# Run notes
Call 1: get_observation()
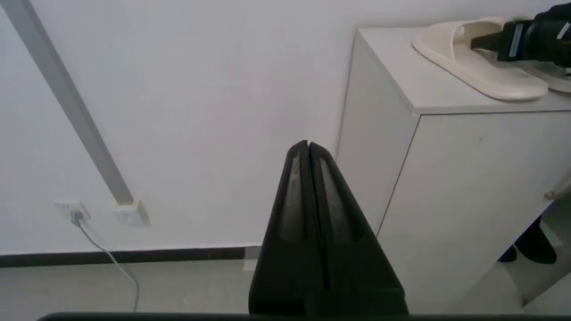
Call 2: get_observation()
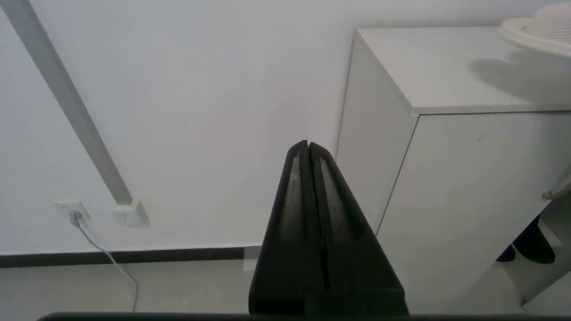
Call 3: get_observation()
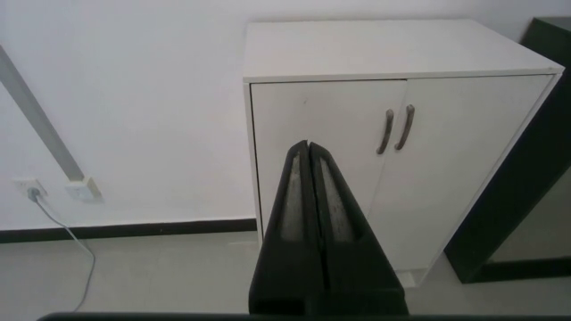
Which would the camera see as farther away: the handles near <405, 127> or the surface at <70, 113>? the surface at <70, 113>
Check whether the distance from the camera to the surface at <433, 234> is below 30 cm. no
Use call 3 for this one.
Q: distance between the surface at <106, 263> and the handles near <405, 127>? approximately 99.9 cm
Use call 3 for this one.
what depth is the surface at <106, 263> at approximately 95.5 cm
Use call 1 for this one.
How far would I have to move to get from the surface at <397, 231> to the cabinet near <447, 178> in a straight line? approximately 10.8 cm
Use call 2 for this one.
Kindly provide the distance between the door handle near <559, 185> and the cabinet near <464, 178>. approximately 14.1 cm
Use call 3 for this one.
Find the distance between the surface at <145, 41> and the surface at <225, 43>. approximately 16.5 cm
